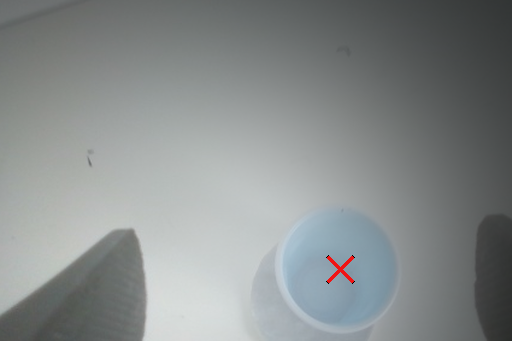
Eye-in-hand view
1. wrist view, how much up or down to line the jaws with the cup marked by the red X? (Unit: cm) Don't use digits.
Down by sixteen centimetres
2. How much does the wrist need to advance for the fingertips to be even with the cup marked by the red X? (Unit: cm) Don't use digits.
Twenty-one centimetres
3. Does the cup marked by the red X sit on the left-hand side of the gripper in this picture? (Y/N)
N
